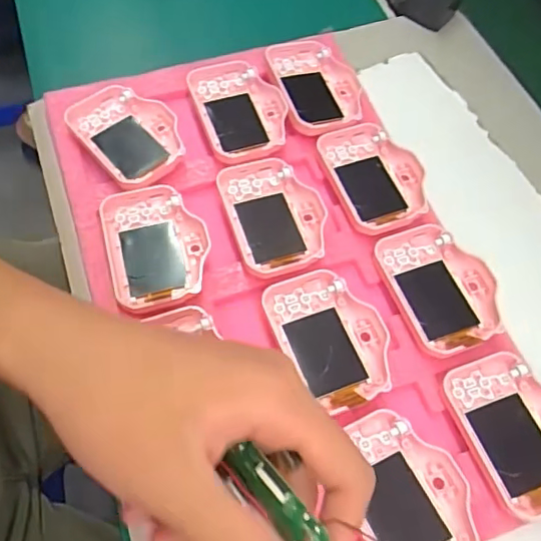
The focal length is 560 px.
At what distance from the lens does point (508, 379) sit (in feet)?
1.062

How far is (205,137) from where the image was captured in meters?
0.394

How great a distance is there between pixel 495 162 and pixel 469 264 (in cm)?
11.8

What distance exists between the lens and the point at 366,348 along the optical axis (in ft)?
1.082

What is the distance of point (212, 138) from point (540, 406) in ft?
0.887

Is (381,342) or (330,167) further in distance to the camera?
(330,167)

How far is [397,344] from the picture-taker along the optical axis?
1.097ft

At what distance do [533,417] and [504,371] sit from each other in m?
0.029

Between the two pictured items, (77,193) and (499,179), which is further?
(499,179)

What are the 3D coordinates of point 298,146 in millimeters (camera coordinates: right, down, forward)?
(20, -89, 401)

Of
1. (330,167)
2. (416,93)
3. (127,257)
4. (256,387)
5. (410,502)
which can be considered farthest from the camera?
(416,93)

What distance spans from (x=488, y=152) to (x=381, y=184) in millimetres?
106

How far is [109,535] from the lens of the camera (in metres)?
0.451

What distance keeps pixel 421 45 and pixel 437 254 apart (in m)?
0.225

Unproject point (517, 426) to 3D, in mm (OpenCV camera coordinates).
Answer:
(138, 87, 312)

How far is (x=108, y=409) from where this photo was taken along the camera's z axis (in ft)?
0.653

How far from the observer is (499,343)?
0.327 meters

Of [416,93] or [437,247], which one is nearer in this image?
[437,247]

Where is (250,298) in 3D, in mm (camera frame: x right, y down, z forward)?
(-12, 17, 347)

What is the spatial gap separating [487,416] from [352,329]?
0.090 m

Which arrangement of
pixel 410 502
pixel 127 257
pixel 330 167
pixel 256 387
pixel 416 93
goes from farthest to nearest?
1. pixel 416 93
2. pixel 330 167
3. pixel 127 257
4. pixel 410 502
5. pixel 256 387

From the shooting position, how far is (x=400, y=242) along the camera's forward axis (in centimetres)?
36.5

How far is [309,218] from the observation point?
371 millimetres
